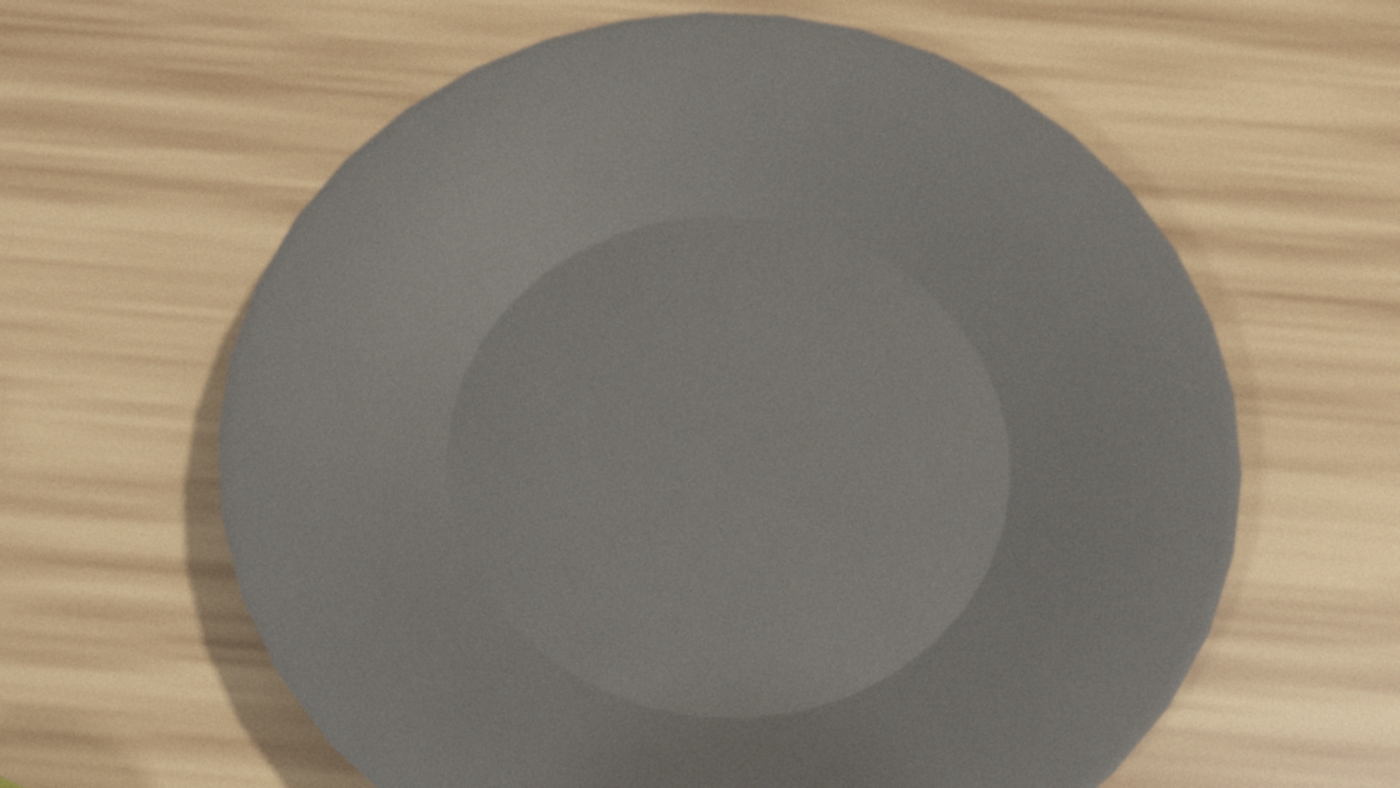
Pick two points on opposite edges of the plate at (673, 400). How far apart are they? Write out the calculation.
True span: about 20.5 cm
Edges: (224, 400), (1234, 400)
Span in the image = 1234 - 224 = 1010 px
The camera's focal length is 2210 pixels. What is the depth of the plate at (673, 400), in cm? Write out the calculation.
Depth = focal length * true span / span in the image = 2210 * 20.5 / 1010 = 44.9 cm
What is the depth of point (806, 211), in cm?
48.7
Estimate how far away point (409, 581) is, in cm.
43.8
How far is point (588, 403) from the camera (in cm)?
46.4
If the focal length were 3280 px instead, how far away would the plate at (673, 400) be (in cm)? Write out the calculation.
Depth = focal length * true span / span in the image = 3280 * 20.5 / 1010 = 66.6 cm
